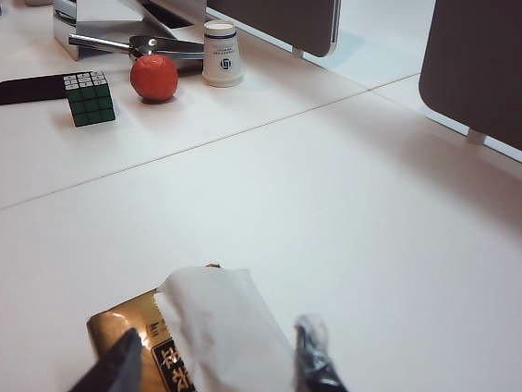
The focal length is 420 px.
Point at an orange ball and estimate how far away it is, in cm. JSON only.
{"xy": [154, 78], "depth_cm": 65.2}
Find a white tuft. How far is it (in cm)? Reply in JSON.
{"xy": [222, 324], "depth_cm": 26.2}
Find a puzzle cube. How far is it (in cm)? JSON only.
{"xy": [91, 98], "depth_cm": 60.7}
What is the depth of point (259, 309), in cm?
28.9
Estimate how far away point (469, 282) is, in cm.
37.9
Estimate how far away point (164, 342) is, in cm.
25.9
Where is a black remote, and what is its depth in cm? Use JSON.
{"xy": [28, 89], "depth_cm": 71.2}
